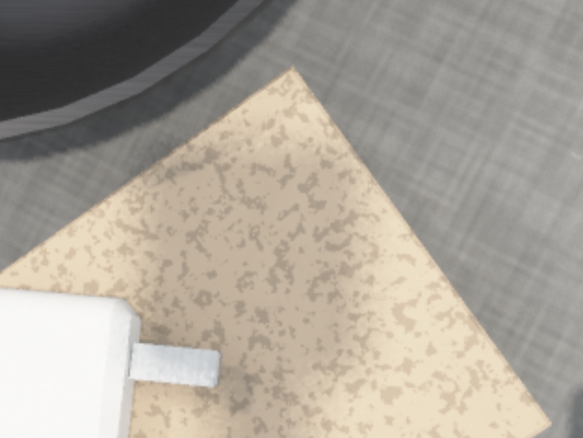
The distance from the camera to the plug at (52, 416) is seventeen centimetres.
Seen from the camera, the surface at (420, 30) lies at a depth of twenty-three centimetres.
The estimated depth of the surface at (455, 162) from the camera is twenty-two centimetres.
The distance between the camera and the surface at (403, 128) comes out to twenty-two centimetres.
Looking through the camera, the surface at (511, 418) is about eighteen centimetres away.
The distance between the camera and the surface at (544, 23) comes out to twenty-two centimetres.
